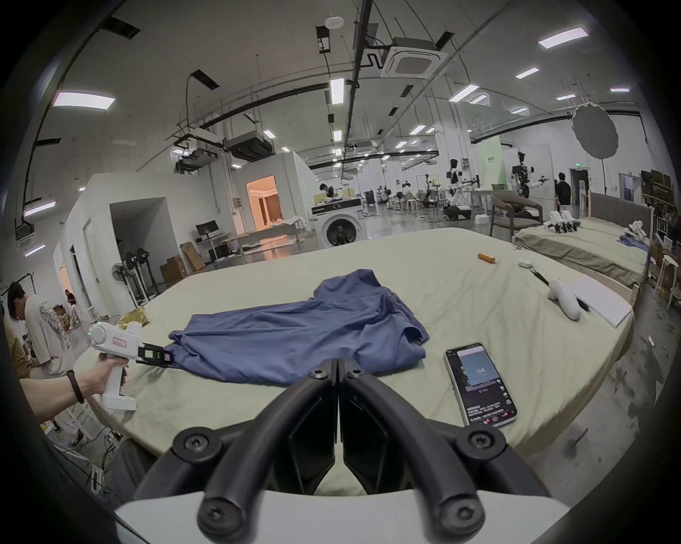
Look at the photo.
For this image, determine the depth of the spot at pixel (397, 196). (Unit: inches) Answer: I'd say 296.4 in.
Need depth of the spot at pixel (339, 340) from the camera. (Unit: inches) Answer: It's about 14.7 in away.
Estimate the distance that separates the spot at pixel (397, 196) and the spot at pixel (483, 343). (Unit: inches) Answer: Looks like 321.6 in.
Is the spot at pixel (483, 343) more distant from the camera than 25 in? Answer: no
